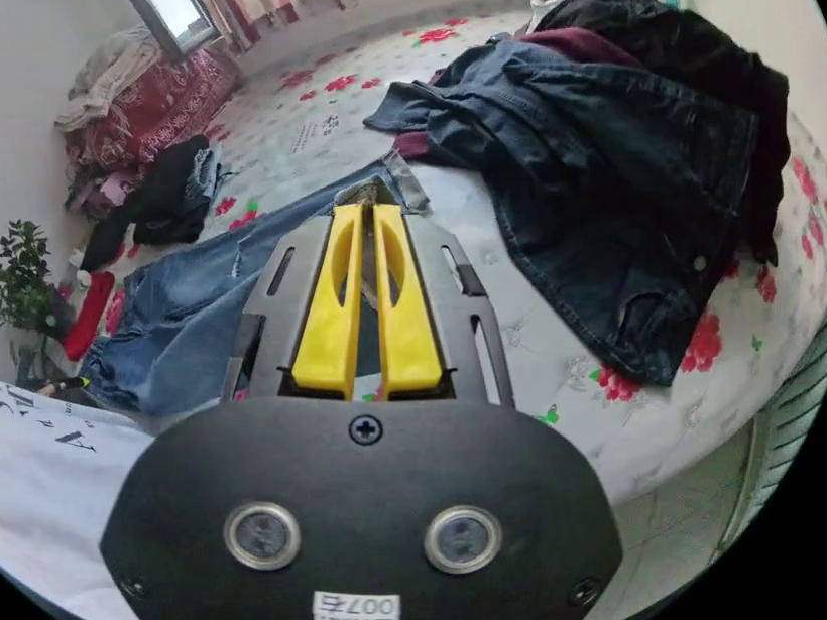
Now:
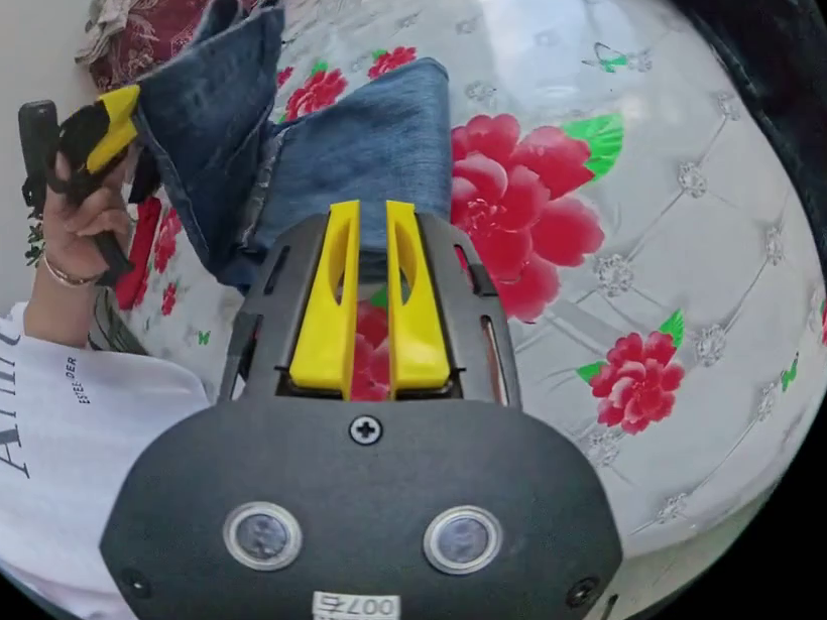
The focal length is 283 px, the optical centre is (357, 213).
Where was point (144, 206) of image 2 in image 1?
[97, 277]
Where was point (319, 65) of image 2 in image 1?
[252, 204]
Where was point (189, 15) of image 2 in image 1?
[159, 117]
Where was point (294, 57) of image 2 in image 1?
[237, 190]
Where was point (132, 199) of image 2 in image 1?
[84, 266]
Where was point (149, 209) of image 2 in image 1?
[102, 281]
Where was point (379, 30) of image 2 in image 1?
[295, 189]
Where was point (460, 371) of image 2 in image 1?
on the gripper
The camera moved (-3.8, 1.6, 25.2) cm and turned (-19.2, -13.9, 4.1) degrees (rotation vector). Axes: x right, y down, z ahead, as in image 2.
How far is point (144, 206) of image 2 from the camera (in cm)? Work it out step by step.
Same point in image 1: (97, 277)
Lens distortion: too large to triangulate
Estimated depth ≈ 75.1 cm
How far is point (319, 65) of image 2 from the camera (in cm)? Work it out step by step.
Same point in image 1: (252, 204)
Lens distortion: too large to triangulate
Estimated depth ≈ 48.4 cm
